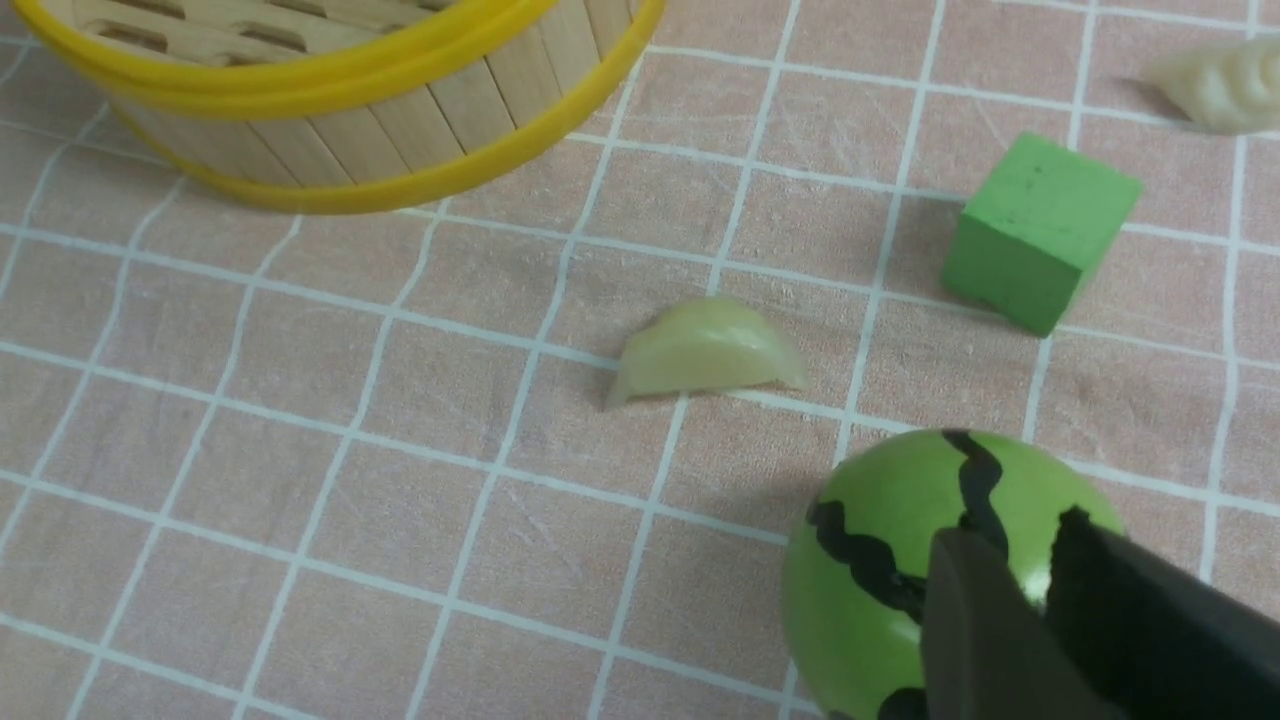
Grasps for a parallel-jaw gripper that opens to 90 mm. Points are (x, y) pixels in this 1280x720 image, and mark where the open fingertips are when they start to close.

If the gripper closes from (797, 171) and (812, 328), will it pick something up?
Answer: No

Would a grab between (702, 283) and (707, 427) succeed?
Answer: Yes

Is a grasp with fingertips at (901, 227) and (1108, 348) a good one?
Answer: Yes

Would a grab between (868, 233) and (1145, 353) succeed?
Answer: Yes

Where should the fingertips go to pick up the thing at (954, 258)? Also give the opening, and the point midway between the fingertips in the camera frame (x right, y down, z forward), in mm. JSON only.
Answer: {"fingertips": [[936, 204], [1122, 300]], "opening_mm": 58, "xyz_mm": [107, -37, 265]}

